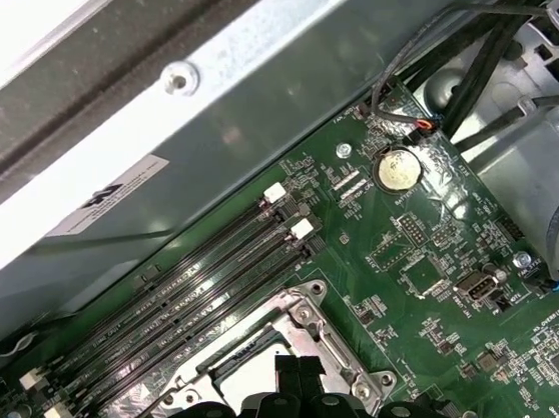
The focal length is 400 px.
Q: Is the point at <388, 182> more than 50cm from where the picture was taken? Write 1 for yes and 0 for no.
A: 0
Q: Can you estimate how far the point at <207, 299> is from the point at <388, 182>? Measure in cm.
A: 10.5cm.
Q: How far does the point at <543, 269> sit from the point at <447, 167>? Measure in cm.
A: 6.7cm.
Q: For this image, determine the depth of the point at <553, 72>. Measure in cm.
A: 19.8cm.
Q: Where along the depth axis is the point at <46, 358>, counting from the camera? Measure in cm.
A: 20.0cm.
